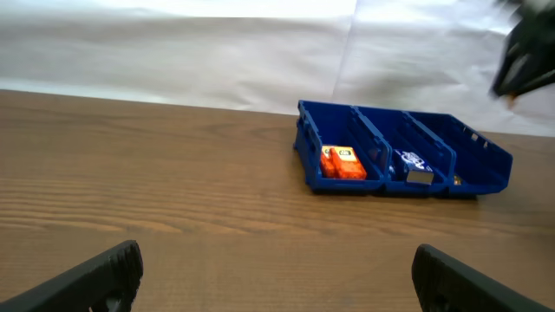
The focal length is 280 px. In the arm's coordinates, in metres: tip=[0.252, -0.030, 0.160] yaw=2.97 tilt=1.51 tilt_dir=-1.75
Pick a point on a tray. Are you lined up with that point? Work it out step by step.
Tray: pixel (308, 165)
Going straight down, the gripper lands: below the image
Offset right in the image ≈ 0.053 m
Offset up in the image ≈ 0.277 m
Image right, in the arm's axes = (cos(yaw), sin(yaw)) = (cos(2.97), sin(2.97)) = (-0.985, 0.171)
Image up, in the arm's axes = (-sin(yaw), cos(yaw)) = (-0.171, -0.985)
Move = offset right × image right + offset up × image up = 0.053 × (-0.985, 0.171) + 0.277 × (-0.171, -0.985) = (-0.100, -0.264) m
Target = tip + move = (0.252, -0.030) + (-0.100, -0.264) = (0.152, -0.294) m
Length of the move = √((-0.100)² + (-0.264)²) = 0.282 m
Lined up (within 0.02 m)? 0.282 ≥ 0.02, so no
